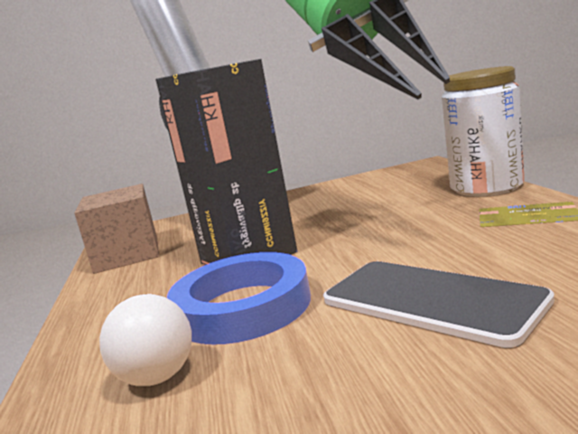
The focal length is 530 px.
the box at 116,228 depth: 56.5 centimetres
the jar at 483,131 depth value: 55.4 centimetres
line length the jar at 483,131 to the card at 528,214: 10.4 centimetres
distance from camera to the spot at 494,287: 36.5 centimetres
